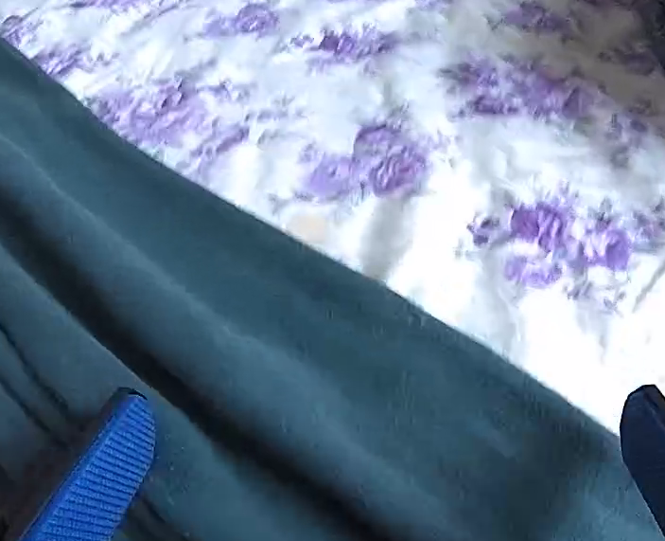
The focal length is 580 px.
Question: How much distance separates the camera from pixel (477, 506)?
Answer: The depth is 105mm.

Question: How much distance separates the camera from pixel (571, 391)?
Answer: The depth is 129mm.

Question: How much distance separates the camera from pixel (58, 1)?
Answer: The depth is 325mm.

